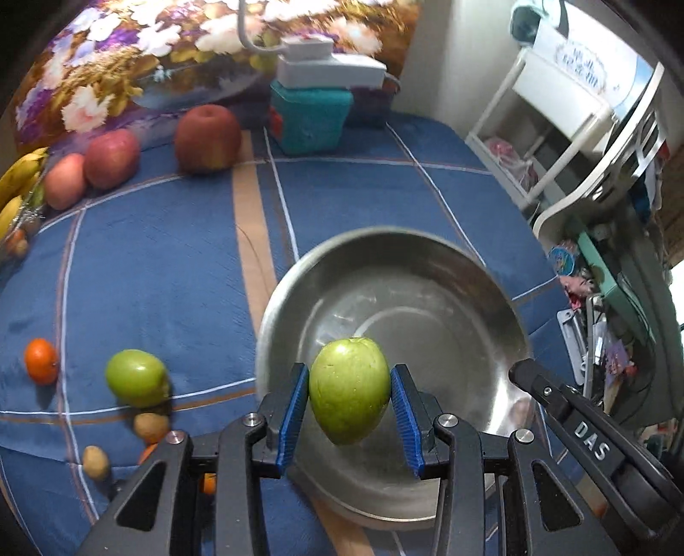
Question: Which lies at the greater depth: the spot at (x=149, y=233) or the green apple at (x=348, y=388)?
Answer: The spot at (x=149, y=233)

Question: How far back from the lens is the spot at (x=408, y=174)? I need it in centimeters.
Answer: 30.4 cm

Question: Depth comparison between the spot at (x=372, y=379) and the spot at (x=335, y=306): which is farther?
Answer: The spot at (x=335, y=306)

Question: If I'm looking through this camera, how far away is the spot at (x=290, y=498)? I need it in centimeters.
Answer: 13.7 cm

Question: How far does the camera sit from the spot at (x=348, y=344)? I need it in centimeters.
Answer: 11.2 cm

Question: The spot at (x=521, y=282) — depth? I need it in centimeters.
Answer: 28.2 cm

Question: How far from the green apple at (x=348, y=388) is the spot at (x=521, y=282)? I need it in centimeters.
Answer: 29.3 cm

